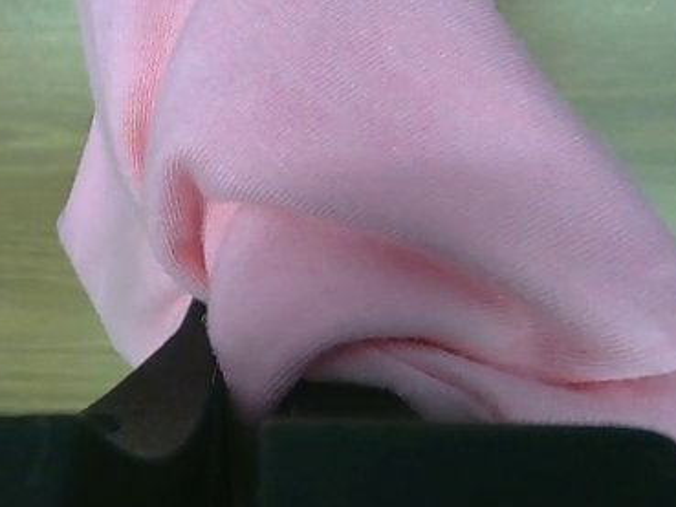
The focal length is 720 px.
- Find the real distance, not the image one, between the point at 30,271 and the point at 440,324.
- roughly 0.252 m
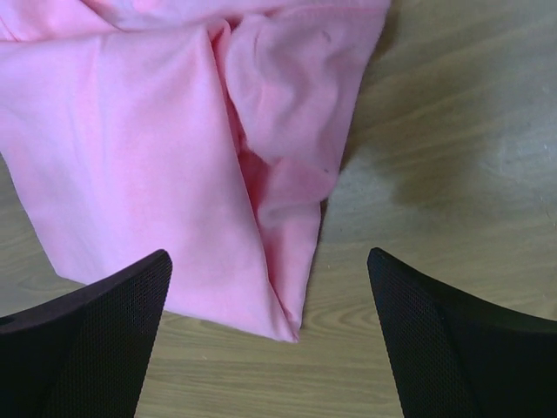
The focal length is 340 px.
- Find the real distance, not the image one, between the point at 53,400 and the point at 469,150.
- roughly 0.164 m
